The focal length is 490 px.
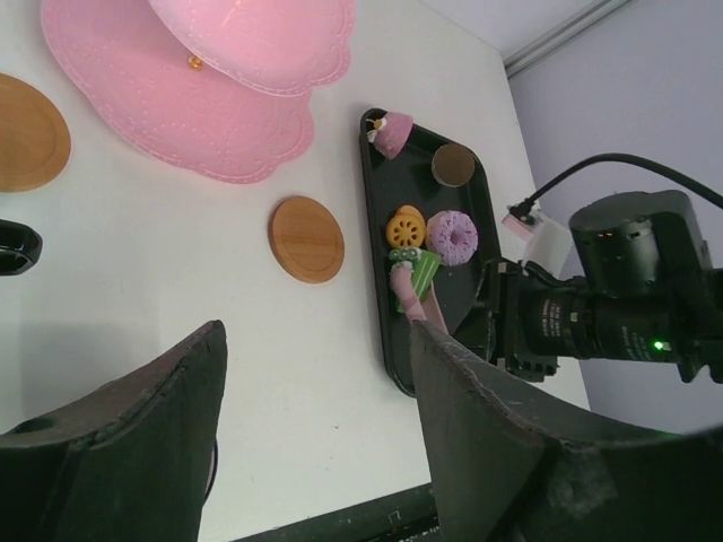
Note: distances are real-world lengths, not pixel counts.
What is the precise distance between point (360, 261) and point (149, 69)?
27.4cm

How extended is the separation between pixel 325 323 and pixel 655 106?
667 mm

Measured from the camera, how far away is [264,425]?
1.302 ft

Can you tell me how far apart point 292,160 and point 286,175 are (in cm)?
2.0

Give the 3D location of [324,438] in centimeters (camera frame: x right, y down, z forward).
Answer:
(-3.4, 15.0, 43.3)

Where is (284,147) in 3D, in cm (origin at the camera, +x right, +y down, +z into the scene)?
(-7.9, -12.4, 48.2)

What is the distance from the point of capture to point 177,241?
1.274 ft

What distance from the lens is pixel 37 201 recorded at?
32.4 centimetres

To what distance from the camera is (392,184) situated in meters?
0.603

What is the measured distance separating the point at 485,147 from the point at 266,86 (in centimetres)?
51.6

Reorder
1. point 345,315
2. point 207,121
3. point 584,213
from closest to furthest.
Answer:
point 584,213
point 207,121
point 345,315

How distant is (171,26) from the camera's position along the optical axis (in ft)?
1.006

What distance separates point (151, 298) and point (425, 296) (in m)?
0.278

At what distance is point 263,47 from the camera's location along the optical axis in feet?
1.192

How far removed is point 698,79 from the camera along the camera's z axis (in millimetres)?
757

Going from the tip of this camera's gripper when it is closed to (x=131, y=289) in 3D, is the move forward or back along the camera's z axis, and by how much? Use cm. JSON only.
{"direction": "forward", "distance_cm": 20.3}

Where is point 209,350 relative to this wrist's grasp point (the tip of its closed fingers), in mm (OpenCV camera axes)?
(-25, 2, -28)

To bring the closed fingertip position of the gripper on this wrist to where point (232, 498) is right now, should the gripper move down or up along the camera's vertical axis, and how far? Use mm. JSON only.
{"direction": "down", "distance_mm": 155}

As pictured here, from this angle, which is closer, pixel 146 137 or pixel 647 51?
pixel 146 137

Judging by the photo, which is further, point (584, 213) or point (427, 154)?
point (427, 154)

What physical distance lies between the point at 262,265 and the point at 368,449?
20.2 cm

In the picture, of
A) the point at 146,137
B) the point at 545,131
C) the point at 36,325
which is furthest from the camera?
the point at 545,131

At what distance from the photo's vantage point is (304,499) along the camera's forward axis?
0.403 m

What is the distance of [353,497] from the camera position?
1.432 ft

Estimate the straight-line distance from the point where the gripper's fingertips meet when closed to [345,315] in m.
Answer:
0.342

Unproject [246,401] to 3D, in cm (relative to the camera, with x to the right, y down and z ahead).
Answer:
(-9.5, 10.7, 39.1)
